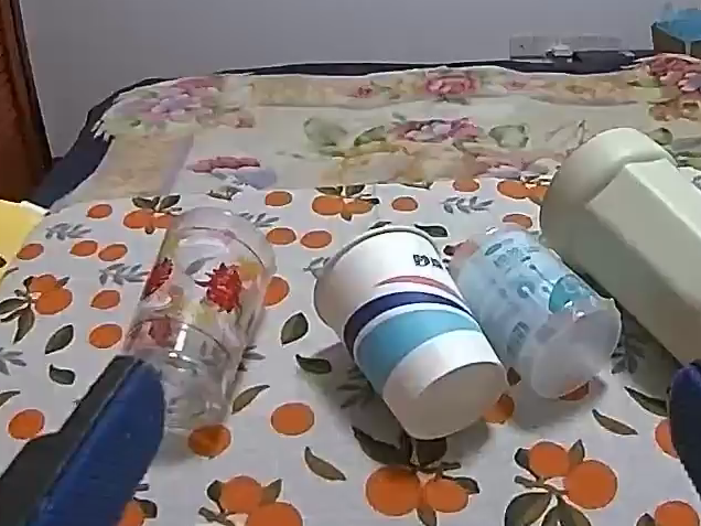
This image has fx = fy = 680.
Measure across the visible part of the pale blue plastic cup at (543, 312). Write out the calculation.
Actual size ~ 9.1 cm
Endpoints: (490, 233), (591, 382)
Apparent size = sqrt((591 - 490)**2 + (382 - 233)**2) = 180 px
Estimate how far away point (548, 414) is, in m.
0.31
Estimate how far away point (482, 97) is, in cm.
138.7
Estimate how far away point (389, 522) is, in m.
0.25
